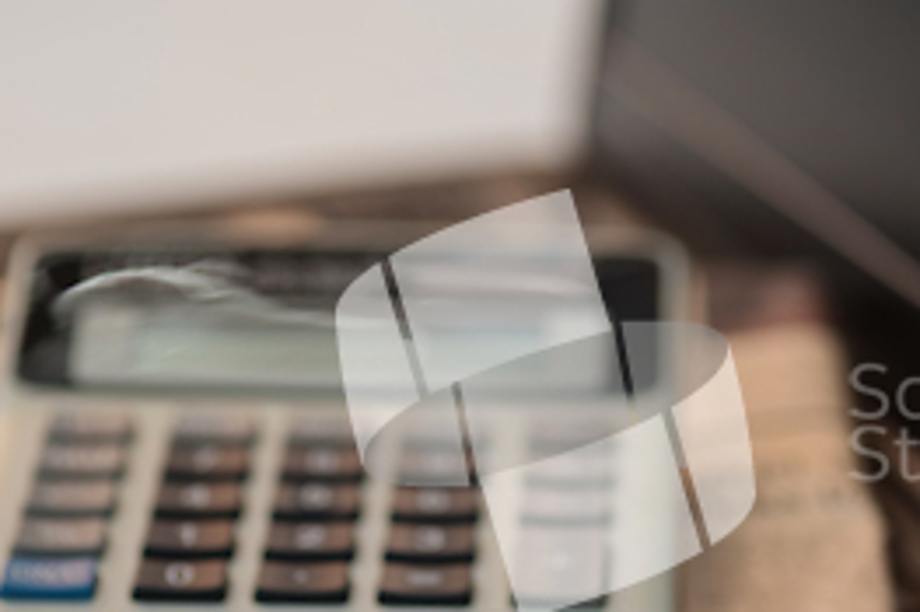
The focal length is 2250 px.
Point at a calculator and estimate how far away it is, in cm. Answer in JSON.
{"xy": [274, 484], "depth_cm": 33.6}
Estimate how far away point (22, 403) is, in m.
0.343
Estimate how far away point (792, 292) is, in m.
0.406
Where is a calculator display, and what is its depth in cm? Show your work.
Position in the image: (264, 319)
Edge pixels: (26, 326), (655, 312)
Apparent size = sqrt((655 - 26)**2 + (326 - 312)**2) = 629 px
Physical size ~ 10.0 cm
Depth = focal length * physical size / apparent size = 2250 * 10.0 / 629 = 35.8 cm
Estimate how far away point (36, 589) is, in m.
0.316
